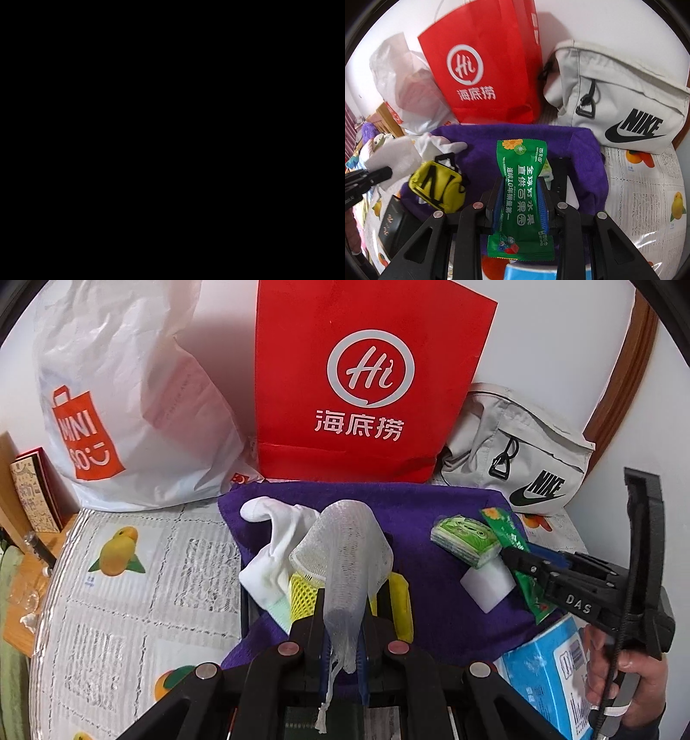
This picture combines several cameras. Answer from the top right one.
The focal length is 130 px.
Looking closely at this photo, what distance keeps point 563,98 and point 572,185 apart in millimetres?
150

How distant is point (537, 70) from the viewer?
22.2 centimetres

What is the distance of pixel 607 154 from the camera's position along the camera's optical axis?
0.707ft

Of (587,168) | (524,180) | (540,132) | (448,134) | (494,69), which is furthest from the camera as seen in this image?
(448,134)

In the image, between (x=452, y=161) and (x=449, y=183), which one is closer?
(x=449, y=183)

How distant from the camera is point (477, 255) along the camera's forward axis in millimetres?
43

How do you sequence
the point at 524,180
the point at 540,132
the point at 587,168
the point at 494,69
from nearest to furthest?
the point at 524,180
the point at 587,168
the point at 494,69
the point at 540,132

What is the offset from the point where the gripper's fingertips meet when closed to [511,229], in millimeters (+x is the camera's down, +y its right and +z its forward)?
(32, -9, -36)

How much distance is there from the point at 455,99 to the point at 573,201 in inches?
12.26

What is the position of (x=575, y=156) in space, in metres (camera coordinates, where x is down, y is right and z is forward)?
(0.015, 0.083, 0.186)

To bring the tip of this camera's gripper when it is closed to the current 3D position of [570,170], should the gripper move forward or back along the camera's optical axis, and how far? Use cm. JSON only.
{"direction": "forward", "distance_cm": 5.5}

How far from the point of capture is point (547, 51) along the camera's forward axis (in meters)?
0.24

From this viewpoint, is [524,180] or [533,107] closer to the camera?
[524,180]

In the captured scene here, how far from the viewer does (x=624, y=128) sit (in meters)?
0.17

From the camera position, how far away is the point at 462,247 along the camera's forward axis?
4.4cm

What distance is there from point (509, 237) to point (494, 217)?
3.6cm

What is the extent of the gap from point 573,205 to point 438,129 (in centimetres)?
32.4

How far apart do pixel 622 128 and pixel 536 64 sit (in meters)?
0.19

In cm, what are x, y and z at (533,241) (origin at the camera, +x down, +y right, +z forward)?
(7.8, 1.1, 8.9)

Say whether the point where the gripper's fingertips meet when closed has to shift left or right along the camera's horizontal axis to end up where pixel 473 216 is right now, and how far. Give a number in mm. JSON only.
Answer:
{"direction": "left", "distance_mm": 29}

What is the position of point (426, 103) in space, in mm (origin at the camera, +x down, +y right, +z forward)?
(-113, -248, 274)

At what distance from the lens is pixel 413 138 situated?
0.35 metres

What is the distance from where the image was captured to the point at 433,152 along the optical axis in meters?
0.22

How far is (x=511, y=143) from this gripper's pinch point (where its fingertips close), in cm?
4.2

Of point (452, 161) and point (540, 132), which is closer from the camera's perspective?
point (452, 161)

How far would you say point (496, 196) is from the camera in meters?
0.09
